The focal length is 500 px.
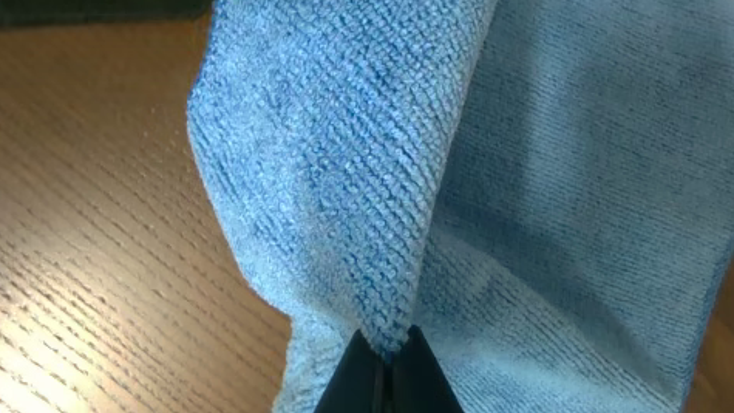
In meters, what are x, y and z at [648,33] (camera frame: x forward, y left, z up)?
(0.182, -0.106, 0.065)

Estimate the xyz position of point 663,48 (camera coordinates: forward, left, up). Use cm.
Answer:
(18.3, -11.2, 6.0)

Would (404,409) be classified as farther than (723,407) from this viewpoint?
No

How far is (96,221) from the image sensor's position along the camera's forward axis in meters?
0.169

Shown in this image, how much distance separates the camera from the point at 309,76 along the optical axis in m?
0.095

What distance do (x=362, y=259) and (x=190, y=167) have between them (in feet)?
0.353

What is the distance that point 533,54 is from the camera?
17.7cm

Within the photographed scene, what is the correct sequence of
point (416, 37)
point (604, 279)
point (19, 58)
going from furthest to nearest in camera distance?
point (604, 279), point (19, 58), point (416, 37)

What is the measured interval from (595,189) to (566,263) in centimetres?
3.0

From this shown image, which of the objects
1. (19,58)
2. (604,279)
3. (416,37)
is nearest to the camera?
(416,37)

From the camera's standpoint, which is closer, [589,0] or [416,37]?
[416,37]

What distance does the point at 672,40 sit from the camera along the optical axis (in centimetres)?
18.3

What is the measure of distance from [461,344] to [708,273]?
0.104 metres

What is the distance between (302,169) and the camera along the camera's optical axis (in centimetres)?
9.4

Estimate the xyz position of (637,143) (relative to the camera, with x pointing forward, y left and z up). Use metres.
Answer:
(0.184, -0.102, 0.024)

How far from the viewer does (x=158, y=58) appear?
6.61 inches

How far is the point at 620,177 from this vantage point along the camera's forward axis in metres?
0.184

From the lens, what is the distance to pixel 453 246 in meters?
0.168

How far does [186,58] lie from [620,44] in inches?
6.17

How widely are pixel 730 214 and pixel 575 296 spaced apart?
0.071 metres

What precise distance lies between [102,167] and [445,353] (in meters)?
0.130

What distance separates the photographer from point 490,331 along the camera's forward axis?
16.5cm
